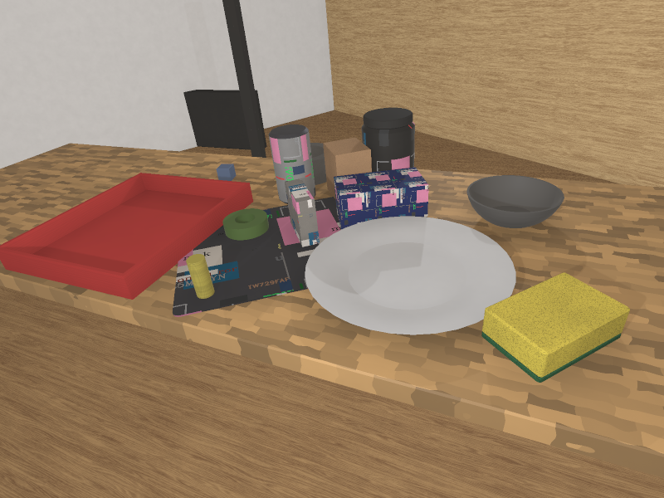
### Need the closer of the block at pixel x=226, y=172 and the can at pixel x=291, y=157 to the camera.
The can

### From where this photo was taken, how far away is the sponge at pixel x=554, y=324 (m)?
0.391 meters

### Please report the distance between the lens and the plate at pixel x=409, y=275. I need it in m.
0.528 meters

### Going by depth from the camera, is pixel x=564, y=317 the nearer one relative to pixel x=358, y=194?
Yes

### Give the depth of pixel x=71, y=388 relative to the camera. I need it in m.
1.574 meters

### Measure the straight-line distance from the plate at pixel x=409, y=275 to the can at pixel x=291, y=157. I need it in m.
0.291 meters

